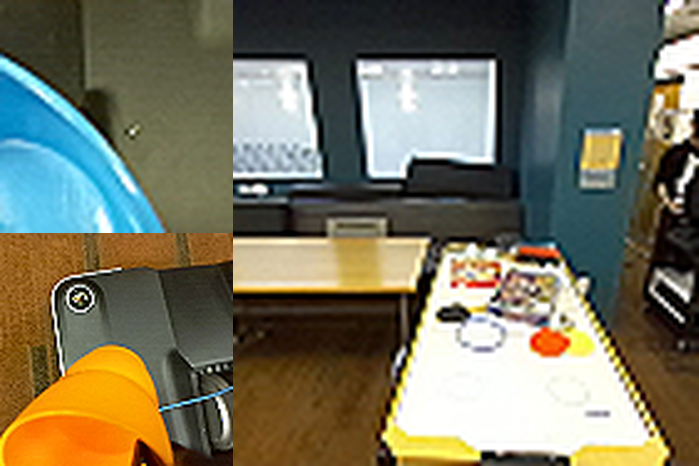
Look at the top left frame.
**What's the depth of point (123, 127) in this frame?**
Approximately 43.8 centimeters.

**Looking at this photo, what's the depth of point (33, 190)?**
Approximately 17.4 centimeters.

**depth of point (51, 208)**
Approximately 17.1 centimeters.

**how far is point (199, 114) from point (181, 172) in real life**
Approximately 6.3 centimeters.

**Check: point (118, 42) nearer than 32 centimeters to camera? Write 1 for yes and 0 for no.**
0

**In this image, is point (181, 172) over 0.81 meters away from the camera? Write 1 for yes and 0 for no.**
0

